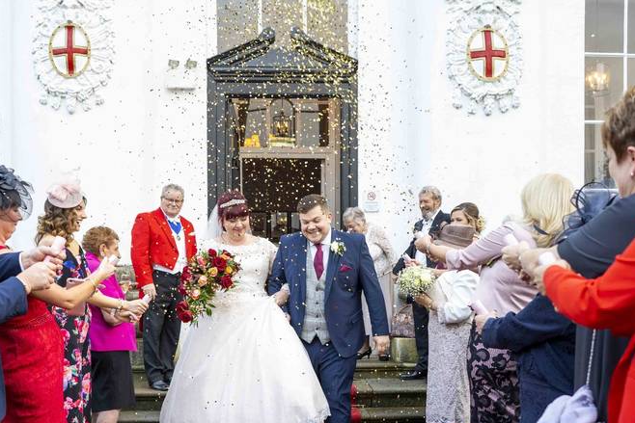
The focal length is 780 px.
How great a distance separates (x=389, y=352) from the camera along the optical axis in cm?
885

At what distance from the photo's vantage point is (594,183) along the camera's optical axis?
11.6 ft

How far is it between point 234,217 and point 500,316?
3131mm

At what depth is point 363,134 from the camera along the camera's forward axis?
10.1 meters

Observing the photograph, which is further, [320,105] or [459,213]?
[320,105]

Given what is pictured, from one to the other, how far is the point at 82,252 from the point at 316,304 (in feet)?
6.64

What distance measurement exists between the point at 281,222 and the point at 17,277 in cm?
738

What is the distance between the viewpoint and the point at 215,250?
618cm

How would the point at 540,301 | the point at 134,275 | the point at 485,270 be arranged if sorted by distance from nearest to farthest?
the point at 540,301 < the point at 485,270 < the point at 134,275

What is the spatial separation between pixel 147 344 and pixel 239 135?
352 centimetres

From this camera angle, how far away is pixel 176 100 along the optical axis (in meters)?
9.79

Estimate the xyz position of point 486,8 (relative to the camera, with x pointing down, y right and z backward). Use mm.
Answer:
(-2425, 2014, -9519)

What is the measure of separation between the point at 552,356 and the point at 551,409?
718 millimetres

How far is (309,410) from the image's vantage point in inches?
230

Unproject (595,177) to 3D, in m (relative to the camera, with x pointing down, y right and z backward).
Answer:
(-0.44, 3.65, -10.44)

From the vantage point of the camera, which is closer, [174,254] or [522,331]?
[522,331]

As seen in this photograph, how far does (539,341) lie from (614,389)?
114 centimetres

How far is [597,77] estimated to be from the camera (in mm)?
10470

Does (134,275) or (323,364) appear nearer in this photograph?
(323,364)

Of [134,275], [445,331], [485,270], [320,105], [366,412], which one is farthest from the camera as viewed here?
[320,105]

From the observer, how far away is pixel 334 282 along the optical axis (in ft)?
20.4

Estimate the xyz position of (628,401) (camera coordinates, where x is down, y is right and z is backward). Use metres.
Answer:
(0.51, 0.83, -2.10)

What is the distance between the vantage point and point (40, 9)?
919cm
